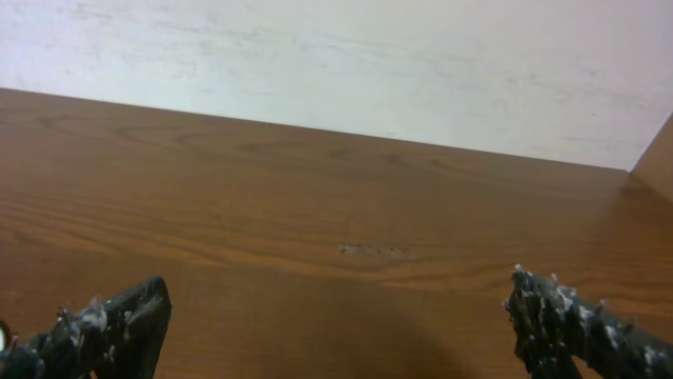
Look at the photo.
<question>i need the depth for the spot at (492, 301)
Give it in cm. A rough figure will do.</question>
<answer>31</answer>
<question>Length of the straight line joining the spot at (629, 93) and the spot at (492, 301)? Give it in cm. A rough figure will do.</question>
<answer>46</answer>
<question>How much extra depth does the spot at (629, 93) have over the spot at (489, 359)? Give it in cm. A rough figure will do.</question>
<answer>26</answer>
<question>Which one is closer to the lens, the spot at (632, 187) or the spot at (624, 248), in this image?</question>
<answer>spot at (624, 248)</answer>
